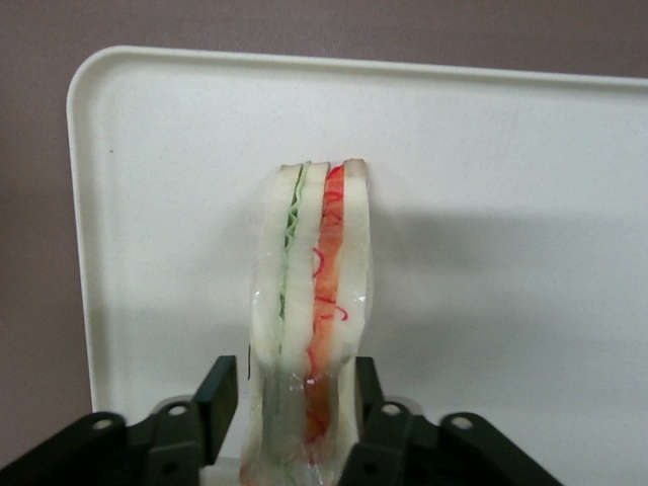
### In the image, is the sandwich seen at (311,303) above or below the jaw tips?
In the image, the sandwich seen at (311,303) is above the jaw tips.

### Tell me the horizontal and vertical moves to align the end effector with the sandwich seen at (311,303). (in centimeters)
Translate 0.6 cm right and 3.2 cm up.

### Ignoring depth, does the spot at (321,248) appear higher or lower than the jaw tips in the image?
The spot at (321,248) is higher in the image.

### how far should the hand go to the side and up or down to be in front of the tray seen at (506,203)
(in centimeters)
Move 10.9 cm right and 6.8 cm up.

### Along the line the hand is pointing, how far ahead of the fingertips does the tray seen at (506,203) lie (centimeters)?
About 5.9 cm along the axis.

